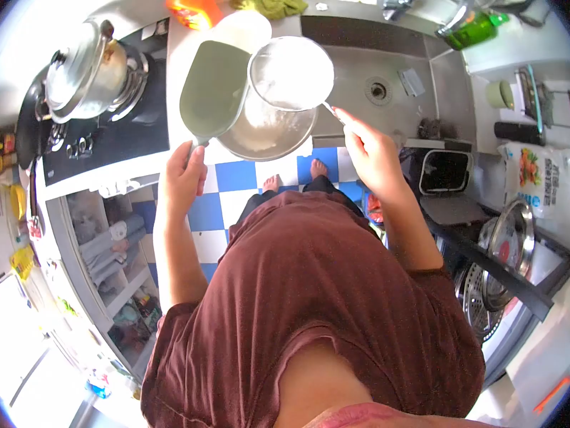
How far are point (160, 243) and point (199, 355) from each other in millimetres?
191

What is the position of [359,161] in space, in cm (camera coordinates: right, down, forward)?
(10.5, -7.3, 28.9)

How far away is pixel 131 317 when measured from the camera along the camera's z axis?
1108mm

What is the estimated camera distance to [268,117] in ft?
1.44

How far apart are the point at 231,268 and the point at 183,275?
0.454 ft

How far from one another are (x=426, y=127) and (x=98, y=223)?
1.69 meters

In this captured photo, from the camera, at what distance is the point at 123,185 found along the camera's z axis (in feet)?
1.87

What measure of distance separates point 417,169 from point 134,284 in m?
1.78

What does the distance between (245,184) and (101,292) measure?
1.08 m

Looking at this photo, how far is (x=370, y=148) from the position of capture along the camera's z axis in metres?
0.27

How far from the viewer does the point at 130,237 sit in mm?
1226

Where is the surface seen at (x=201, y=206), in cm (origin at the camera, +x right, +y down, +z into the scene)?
(-51.2, -4.3, 128.1)

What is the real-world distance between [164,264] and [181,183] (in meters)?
0.13

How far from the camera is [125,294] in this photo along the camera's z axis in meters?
1.14

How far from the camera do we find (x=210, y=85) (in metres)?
0.28

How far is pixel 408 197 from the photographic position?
0.921ft

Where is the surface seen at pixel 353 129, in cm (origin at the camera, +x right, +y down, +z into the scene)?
(9.8, -12.0, 28.7)

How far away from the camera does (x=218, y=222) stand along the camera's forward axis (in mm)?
1386
